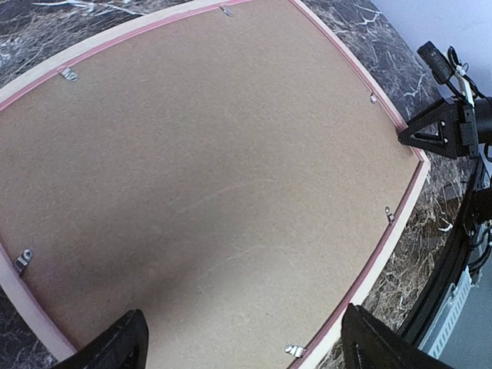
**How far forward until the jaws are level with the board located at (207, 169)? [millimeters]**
About 119 millimeters.

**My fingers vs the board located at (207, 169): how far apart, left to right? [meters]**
About 0.026 meters left.

